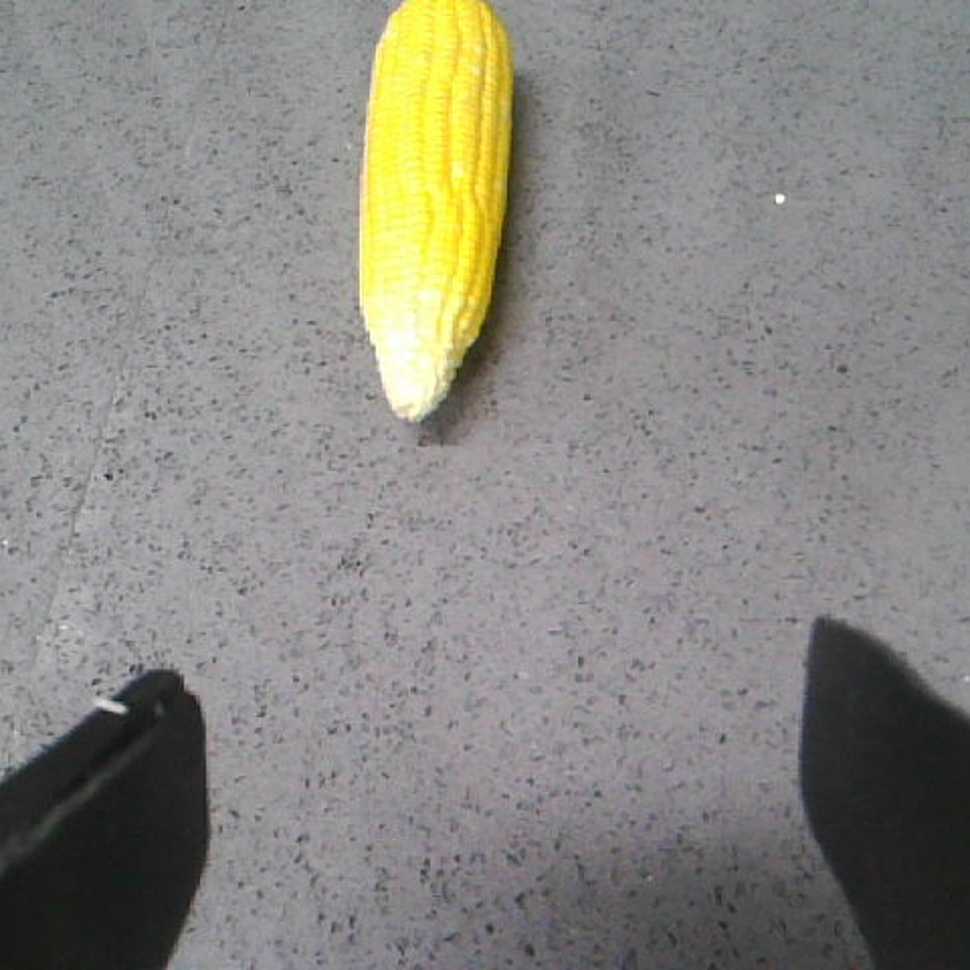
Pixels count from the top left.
Input: hmm, the corn... left of my hand or right? Return JSON.
Output: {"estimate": "left"}
Input: In the tool frame, what's the up-or-down component of the offset to the corn from the tool axis? (in cm) Return JSON. Use signs: + is up.
Output: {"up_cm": 5}
Input: tcp to the corn along the approach axis, how far
(in cm) Return JSON.
Output: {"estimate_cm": 24}
